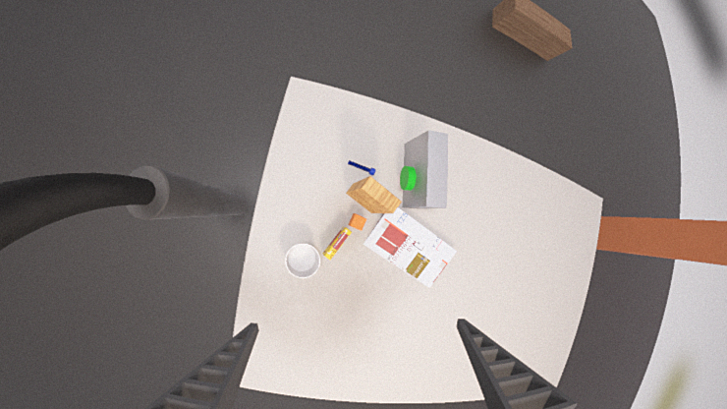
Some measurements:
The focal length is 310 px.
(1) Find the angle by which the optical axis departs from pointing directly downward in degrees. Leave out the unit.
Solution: 14
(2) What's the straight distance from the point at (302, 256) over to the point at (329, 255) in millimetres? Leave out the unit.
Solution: 50
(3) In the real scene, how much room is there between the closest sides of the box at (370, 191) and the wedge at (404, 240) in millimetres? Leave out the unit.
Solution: 16
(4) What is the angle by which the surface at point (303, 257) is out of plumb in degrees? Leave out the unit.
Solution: 90
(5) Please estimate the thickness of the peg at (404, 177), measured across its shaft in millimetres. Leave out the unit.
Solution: 39
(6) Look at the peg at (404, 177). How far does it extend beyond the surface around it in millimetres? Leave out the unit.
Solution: 12
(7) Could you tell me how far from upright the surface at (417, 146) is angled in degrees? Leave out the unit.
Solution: 0
